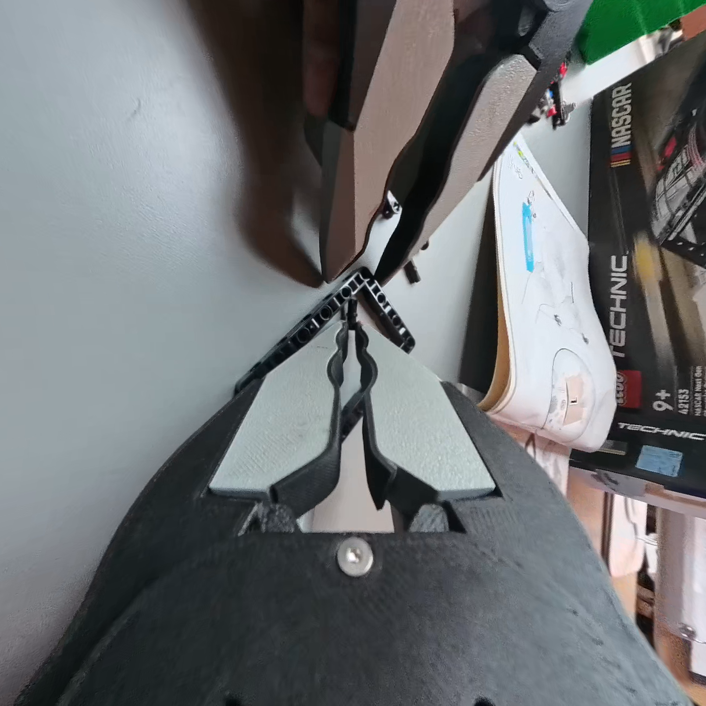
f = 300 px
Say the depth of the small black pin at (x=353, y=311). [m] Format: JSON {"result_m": 0.15}
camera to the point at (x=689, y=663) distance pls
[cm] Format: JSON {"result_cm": 30}
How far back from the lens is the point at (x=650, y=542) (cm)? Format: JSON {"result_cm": 48}
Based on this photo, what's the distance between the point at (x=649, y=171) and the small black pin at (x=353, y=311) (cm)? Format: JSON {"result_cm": 39}
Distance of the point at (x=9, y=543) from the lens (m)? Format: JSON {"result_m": 0.09}
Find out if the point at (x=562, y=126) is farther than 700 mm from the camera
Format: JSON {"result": false}
